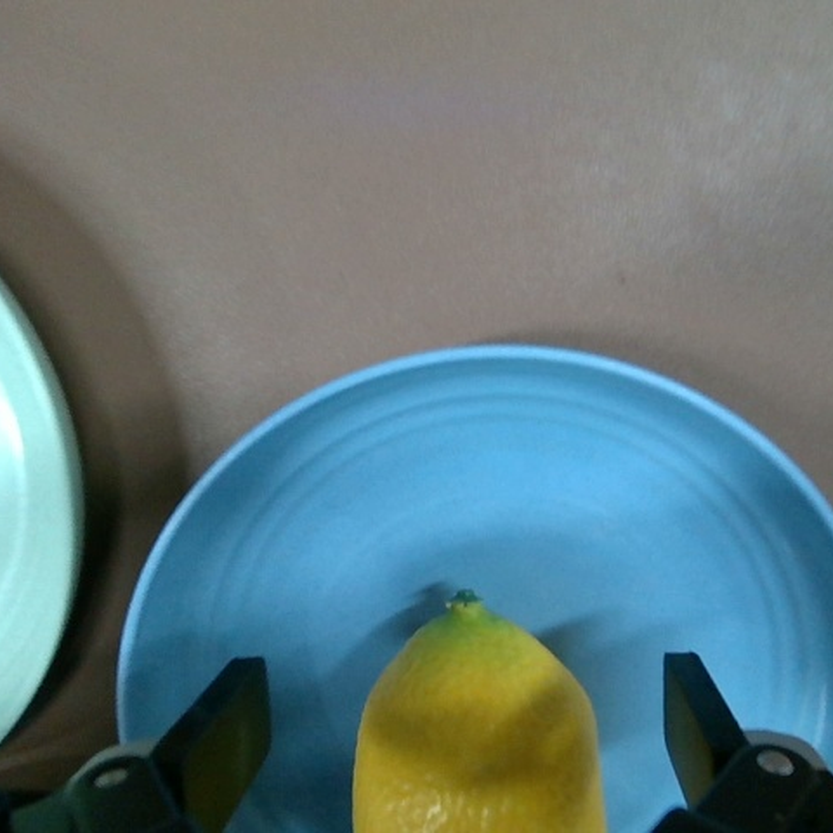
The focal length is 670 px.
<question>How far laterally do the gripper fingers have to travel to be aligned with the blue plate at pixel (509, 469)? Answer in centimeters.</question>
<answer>Right 1.0 centimeters</answer>
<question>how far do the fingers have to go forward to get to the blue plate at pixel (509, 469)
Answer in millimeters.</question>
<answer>About 16 millimeters</answer>
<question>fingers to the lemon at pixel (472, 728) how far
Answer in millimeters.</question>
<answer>About 23 millimeters</answer>
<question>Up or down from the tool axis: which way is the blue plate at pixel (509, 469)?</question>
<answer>Up</answer>
